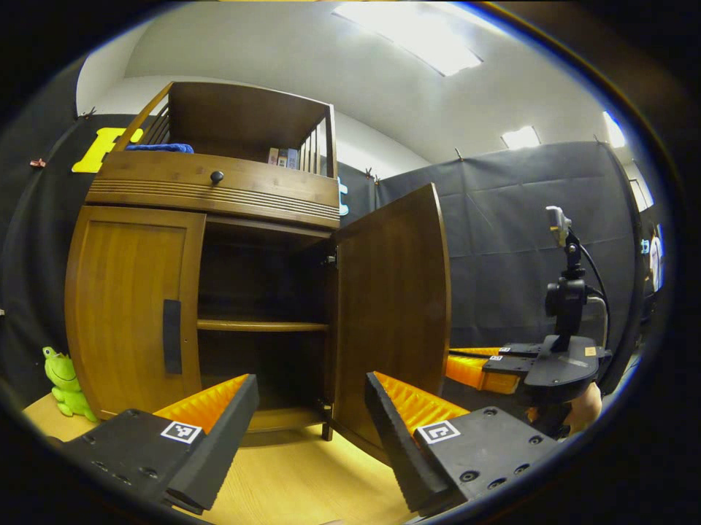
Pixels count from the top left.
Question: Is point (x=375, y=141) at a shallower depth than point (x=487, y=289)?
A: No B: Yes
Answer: A

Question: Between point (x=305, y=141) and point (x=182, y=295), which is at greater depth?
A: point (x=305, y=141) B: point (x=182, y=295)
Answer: A

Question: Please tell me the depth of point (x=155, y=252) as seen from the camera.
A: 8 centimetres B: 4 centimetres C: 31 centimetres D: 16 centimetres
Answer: C

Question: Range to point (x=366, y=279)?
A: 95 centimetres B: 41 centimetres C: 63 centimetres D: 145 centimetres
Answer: B

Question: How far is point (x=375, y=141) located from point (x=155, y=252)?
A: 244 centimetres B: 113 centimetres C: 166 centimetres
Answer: A

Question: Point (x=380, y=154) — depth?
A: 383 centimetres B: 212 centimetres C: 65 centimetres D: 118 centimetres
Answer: B

